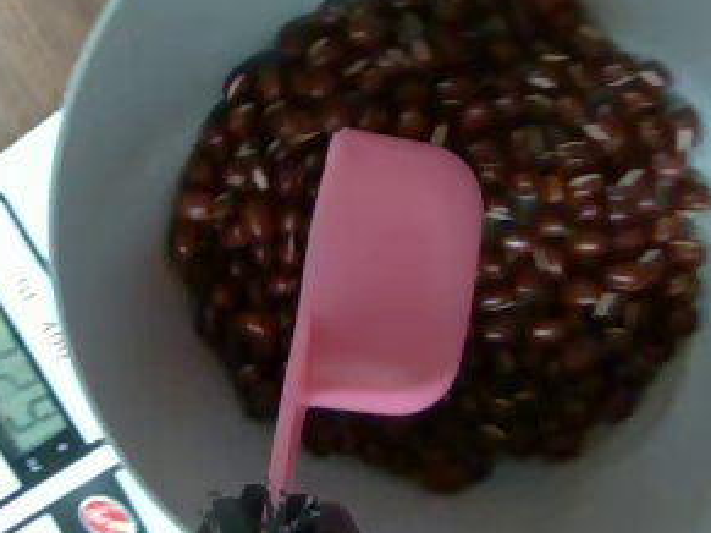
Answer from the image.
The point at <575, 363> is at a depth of fifteen centimetres.
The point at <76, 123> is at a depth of twelve centimetres.
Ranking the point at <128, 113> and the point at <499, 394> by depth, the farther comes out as the point at <499, 394>.
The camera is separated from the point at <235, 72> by fourteen centimetres.
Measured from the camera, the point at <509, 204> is fifteen centimetres away.
